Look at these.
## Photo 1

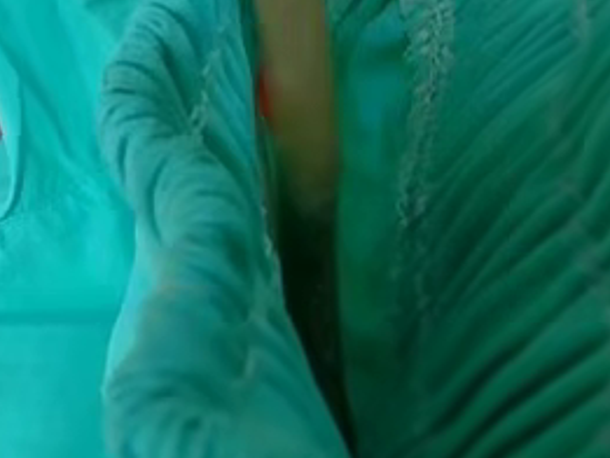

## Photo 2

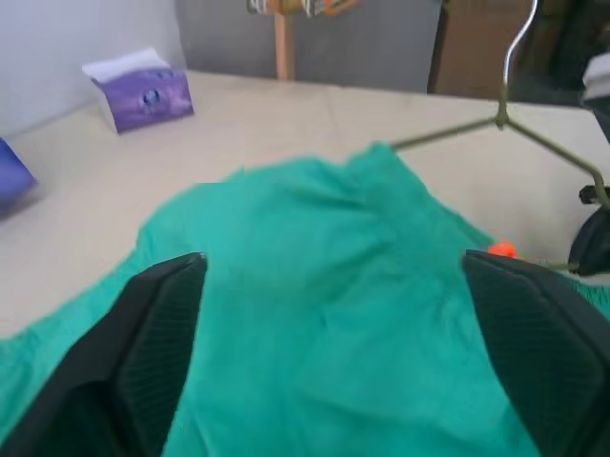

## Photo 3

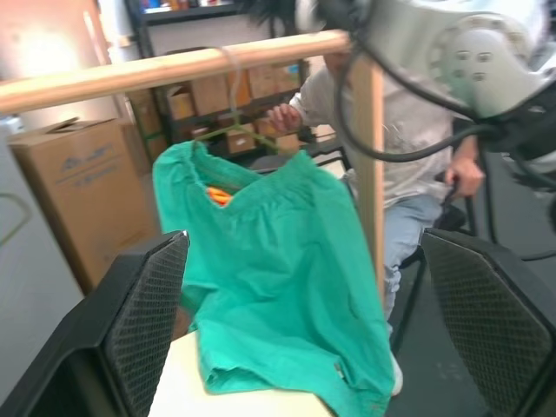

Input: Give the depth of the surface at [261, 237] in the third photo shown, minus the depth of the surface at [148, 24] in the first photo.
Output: 33.6 cm
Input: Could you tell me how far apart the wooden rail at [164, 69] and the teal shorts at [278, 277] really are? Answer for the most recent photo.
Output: 26.8 cm
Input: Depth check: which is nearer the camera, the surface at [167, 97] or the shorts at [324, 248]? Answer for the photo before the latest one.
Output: the shorts at [324, 248]
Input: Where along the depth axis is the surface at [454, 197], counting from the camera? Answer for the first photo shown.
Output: 9.1 cm
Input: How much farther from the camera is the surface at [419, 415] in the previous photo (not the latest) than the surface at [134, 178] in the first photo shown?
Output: 11.6 cm
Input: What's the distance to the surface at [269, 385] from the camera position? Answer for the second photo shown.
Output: 20.4 cm
